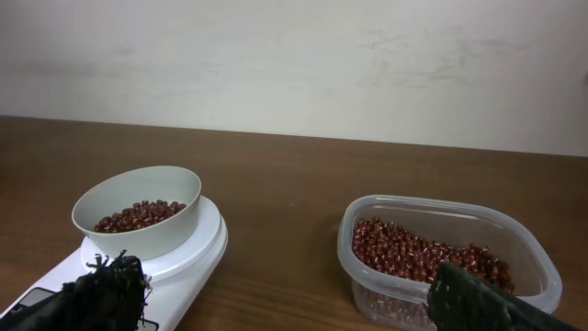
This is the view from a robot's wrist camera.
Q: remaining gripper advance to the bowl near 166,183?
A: 24 centimeters
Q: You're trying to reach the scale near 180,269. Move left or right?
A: left
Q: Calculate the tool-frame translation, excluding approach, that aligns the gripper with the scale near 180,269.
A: left 11 centimeters, then down 14 centimeters
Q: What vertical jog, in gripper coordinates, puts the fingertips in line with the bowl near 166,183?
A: down 10 centimeters
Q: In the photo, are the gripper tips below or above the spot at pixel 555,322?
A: above
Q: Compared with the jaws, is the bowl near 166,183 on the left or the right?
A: left
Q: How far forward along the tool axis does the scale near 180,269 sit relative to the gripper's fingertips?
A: 14 centimeters
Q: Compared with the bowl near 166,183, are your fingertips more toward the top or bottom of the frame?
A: bottom
